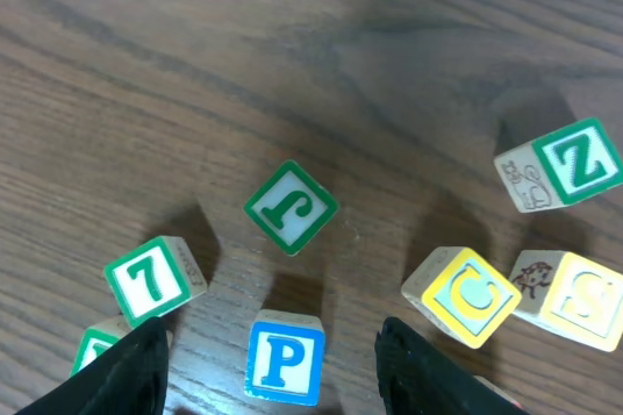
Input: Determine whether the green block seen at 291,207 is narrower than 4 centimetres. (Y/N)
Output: Y
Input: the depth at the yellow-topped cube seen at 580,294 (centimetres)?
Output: ~14.6 centimetres
